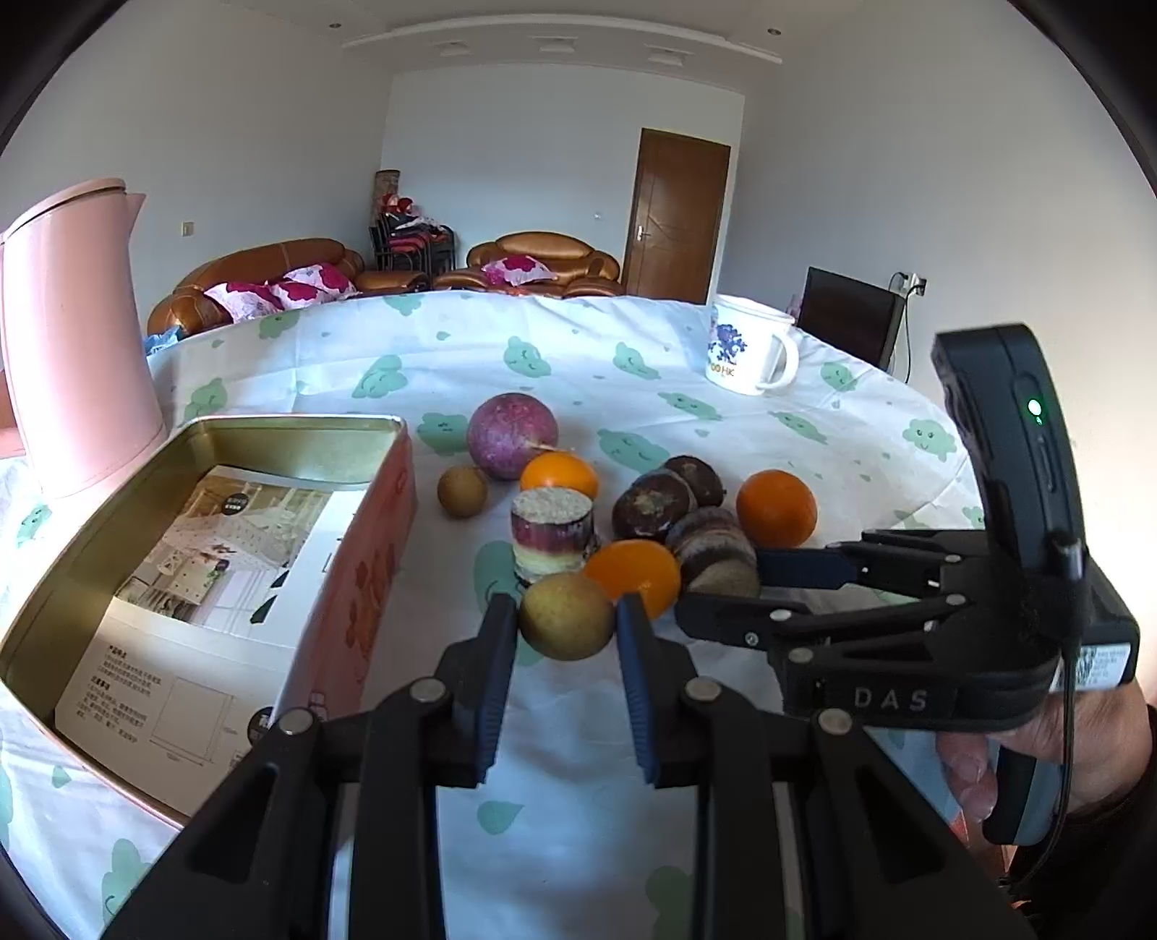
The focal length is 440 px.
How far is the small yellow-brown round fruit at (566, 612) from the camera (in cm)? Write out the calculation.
Real size ≈ 2.4 cm
Edge pixels: (566, 573), (566, 660)
Size in pixels = 660 - 573 = 87 px
Depth = focal length × real size / size in pixels = 440 × 2.4 / 87 = 12.1 cm
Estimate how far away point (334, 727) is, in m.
0.068
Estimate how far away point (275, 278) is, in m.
2.126
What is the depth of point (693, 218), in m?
3.567
